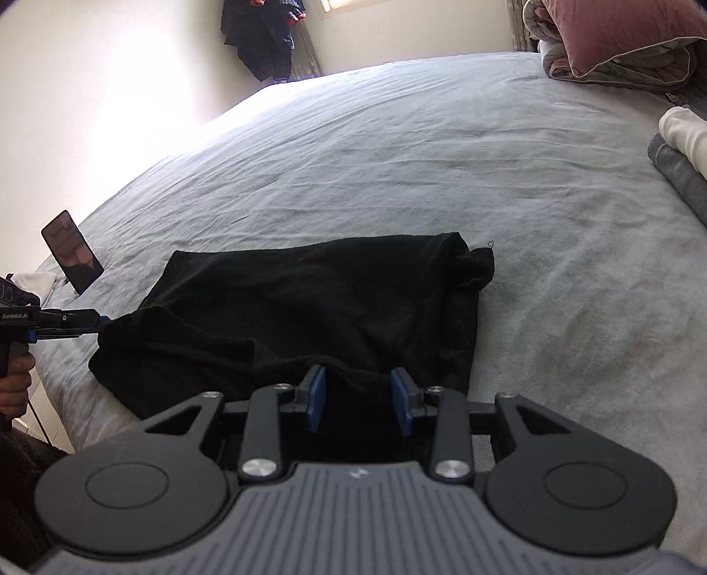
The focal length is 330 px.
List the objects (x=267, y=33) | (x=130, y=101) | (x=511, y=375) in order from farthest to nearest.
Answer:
(x=267, y=33), (x=130, y=101), (x=511, y=375)

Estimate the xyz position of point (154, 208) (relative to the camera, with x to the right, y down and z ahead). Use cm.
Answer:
(-45.6, -19.1, 62.5)

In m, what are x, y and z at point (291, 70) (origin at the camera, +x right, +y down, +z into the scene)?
(-0.531, -1.816, 2.194)

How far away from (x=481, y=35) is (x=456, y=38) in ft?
0.626

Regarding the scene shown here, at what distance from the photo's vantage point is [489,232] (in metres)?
0.261

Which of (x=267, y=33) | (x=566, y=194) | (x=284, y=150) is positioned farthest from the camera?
(x=267, y=33)

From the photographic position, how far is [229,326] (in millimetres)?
232

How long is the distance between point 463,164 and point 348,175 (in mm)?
153

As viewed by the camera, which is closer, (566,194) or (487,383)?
(487,383)

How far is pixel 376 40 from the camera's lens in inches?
77.76

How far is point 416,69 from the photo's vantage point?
0.973m

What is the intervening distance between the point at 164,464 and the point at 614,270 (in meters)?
0.277

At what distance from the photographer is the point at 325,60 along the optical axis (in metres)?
2.235

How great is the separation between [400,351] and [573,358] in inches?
4.18

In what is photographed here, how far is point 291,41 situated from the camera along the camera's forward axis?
1892mm

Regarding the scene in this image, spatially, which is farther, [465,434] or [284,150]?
[284,150]

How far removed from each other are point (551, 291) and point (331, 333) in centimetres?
15.4

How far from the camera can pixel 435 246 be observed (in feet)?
0.714

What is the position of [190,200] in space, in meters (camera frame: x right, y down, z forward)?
(-0.326, -0.182, 0.568)

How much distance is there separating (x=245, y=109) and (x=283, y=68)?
1164 millimetres

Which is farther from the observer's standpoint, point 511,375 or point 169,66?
point 169,66

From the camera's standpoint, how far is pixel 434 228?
286mm

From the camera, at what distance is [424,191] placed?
0.338m
